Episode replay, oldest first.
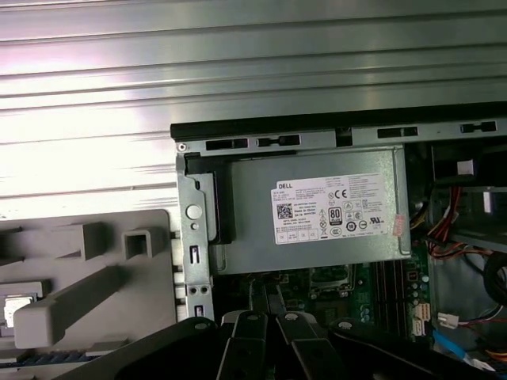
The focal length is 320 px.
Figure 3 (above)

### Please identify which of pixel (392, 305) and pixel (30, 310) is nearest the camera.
Going with pixel (30, 310).

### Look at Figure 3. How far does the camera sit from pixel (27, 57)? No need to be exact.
Looks like 366 millimetres.

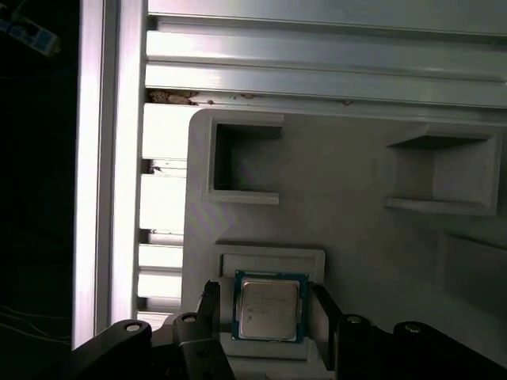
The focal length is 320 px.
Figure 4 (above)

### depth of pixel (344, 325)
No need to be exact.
Estimated at 106 millimetres.

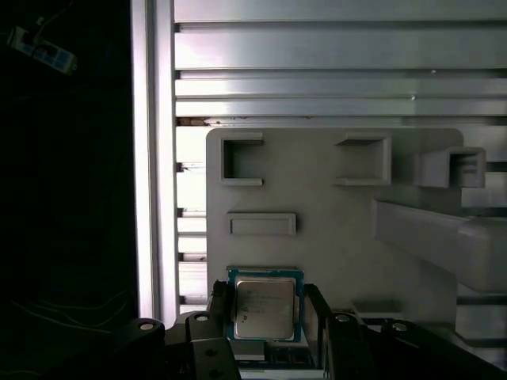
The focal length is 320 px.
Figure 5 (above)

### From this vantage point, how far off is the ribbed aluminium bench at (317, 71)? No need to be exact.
268 millimetres.

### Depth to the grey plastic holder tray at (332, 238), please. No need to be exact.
I'd estimate 269 millimetres.

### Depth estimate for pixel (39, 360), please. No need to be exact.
1166 millimetres.

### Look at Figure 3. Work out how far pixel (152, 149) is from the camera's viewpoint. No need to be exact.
About 368 millimetres from the camera.

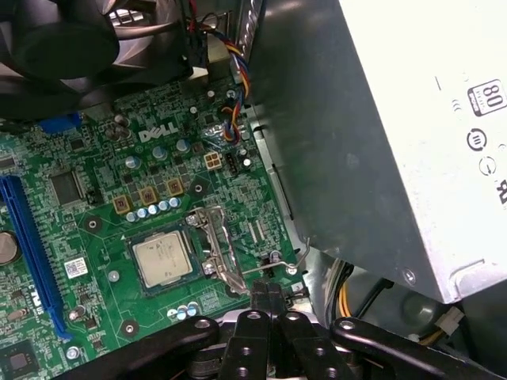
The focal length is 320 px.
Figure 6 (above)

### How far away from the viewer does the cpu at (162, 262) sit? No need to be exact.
211 millimetres from the camera.

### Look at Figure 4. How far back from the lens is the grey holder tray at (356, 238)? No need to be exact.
That's 173 millimetres.

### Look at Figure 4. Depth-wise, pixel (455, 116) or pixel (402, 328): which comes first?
Closer: pixel (402, 328)

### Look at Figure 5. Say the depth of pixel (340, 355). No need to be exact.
Pixel (340, 355) sits about 89 millimetres away.

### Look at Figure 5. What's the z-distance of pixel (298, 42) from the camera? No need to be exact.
Somewhere near 266 millimetres.

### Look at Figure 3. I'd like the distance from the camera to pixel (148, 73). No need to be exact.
Approximately 367 millimetres.

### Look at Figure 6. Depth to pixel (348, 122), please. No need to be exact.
Roughly 106 millimetres.

